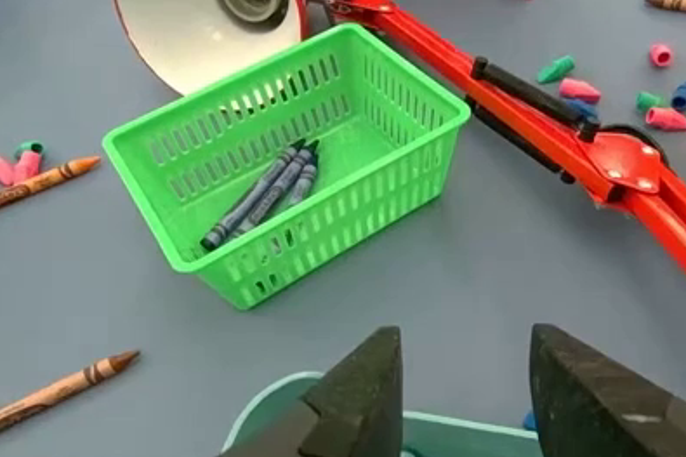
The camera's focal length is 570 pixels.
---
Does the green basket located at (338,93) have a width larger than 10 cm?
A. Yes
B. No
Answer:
A.
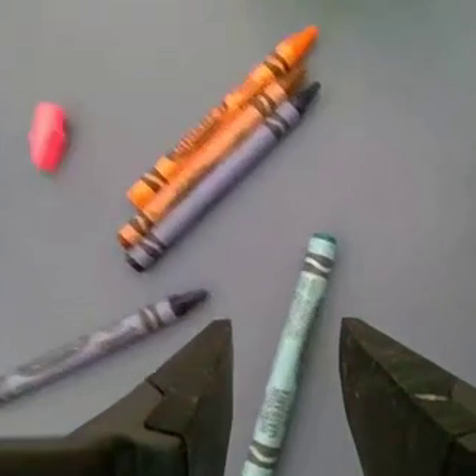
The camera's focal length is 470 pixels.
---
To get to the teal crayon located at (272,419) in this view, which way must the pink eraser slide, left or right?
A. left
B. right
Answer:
B.
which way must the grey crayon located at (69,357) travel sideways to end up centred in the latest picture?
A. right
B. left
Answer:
A.
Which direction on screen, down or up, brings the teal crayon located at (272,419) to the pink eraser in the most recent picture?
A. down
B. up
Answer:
B.
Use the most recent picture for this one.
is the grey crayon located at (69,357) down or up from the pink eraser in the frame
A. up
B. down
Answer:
B.
